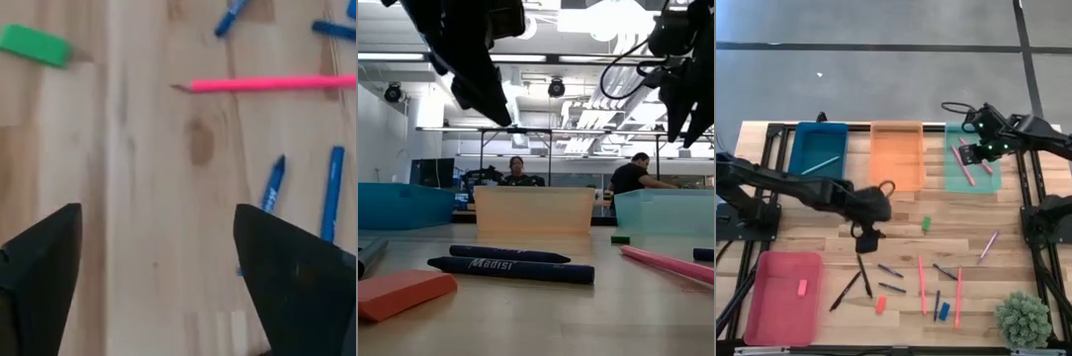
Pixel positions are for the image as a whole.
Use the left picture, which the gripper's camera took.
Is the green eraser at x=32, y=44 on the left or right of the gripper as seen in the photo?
Left.
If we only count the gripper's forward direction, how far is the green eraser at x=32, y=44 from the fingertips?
About 16.4 centimeters.
